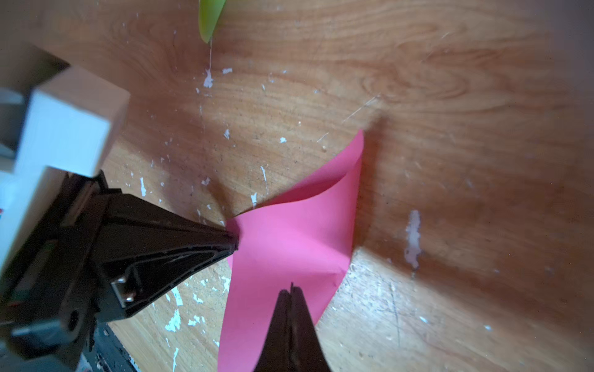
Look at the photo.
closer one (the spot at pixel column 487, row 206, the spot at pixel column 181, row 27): The spot at pixel column 487, row 206.
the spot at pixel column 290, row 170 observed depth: 13.8 cm.
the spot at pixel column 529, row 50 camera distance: 8.2 cm.
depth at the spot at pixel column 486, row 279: 9.4 cm.
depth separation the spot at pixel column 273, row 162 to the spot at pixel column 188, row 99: 3.6 cm.
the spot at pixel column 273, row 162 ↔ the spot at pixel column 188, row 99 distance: 10.1 cm.
